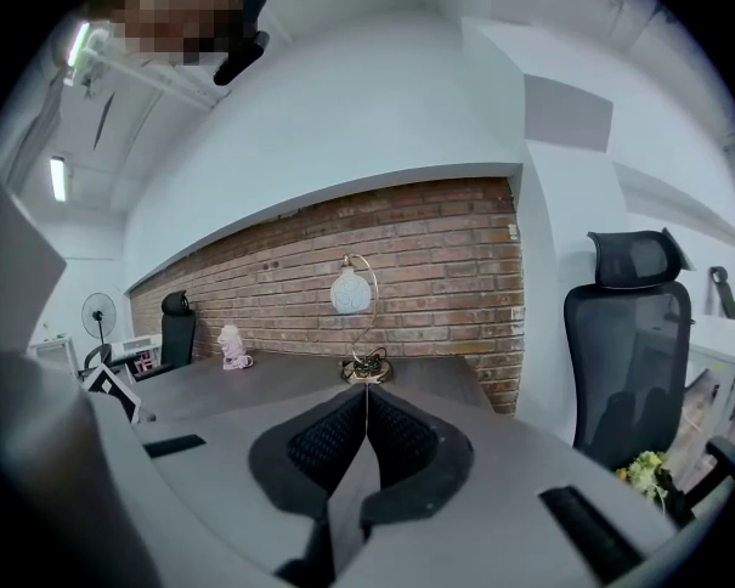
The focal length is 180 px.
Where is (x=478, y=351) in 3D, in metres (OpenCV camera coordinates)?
(0.422, 0.221, 0.619)

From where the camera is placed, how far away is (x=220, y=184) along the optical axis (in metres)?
0.761

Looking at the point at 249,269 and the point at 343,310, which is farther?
the point at 249,269

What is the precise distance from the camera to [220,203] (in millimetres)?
760

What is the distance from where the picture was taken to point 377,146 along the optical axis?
542 mm

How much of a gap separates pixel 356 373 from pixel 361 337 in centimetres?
20.6

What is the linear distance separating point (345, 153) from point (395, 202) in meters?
0.264

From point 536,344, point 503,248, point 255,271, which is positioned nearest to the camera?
point 536,344

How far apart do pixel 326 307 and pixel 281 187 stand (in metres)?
0.542

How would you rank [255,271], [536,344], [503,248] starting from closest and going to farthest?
1. [536,344]
2. [503,248]
3. [255,271]

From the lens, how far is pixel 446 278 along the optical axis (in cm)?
64.3

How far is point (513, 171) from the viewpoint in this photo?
0.474 m

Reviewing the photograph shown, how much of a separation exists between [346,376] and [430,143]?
817mm

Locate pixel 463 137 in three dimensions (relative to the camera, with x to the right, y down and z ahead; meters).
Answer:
(0.324, -0.530, 0.465)

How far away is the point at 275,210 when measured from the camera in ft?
2.351

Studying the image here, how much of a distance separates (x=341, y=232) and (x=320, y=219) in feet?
0.425

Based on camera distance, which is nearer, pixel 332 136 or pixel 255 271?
pixel 332 136

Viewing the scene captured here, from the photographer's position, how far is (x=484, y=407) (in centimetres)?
32.3

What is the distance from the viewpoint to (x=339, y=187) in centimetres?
61.0

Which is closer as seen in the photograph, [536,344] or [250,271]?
[536,344]

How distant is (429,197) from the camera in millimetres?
640

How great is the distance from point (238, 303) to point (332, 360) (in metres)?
0.672

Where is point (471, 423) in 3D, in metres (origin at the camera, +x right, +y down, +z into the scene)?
(0.198, 0.247, 0.277)
